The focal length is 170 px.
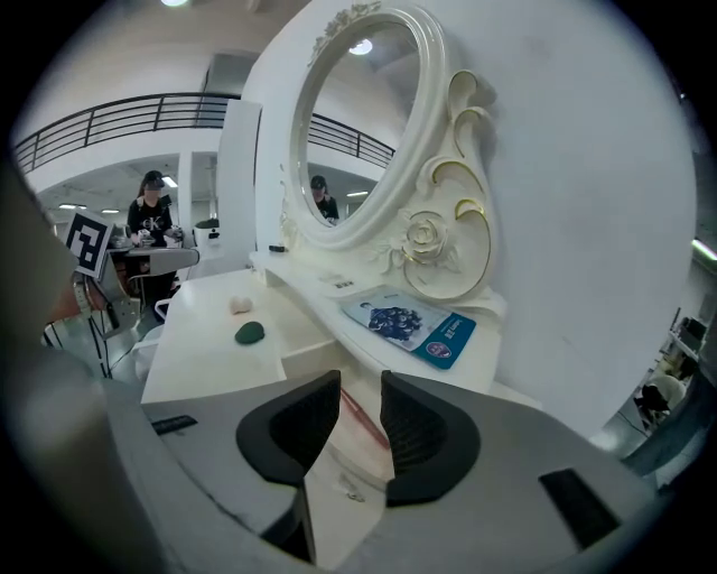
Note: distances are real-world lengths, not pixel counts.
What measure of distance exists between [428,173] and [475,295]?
0.162 m

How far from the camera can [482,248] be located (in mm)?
160

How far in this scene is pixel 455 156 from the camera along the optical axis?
0.155 meters

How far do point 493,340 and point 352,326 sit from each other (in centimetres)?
16.1

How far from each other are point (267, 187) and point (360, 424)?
1.062 metres

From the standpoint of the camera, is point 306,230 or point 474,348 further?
point 306,230

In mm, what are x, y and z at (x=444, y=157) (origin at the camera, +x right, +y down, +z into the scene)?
(104, -156, 161)

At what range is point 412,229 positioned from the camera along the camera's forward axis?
0.203m

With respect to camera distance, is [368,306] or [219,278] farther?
[219,278]

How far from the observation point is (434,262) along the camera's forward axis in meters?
0.204

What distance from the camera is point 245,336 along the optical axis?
264mm

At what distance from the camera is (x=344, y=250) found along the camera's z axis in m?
0.341

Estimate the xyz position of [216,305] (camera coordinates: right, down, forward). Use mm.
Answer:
(-373, 50, 371)

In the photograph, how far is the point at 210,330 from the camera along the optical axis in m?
0.276

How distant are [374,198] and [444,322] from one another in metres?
0.205

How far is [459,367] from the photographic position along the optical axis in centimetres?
12.3

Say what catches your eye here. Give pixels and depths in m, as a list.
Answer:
- thin red stick (362, 417): 0.164 m

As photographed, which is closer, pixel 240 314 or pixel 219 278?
pixel 240 314
